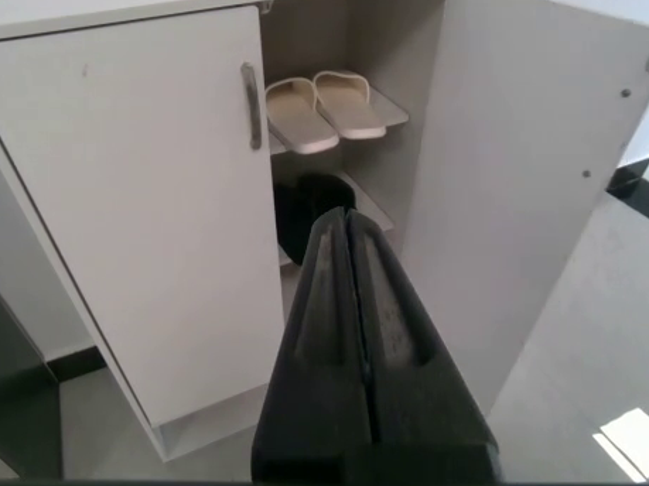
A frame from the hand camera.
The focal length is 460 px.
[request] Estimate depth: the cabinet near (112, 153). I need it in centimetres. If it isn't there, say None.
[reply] roughly 47.0 cm
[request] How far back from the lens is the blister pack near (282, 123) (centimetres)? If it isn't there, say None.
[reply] None
